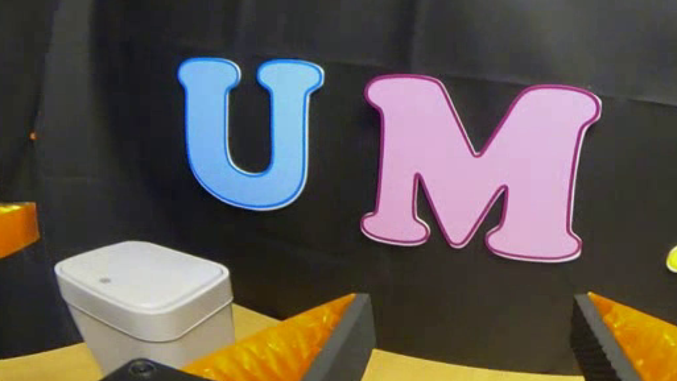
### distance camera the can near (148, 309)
43 cm

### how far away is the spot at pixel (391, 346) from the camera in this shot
82 cm

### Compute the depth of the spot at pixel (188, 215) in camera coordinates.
91 cm

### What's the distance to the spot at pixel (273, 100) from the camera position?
73 cm

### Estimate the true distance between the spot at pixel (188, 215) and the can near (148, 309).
50 cm

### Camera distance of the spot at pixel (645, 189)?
52 cm

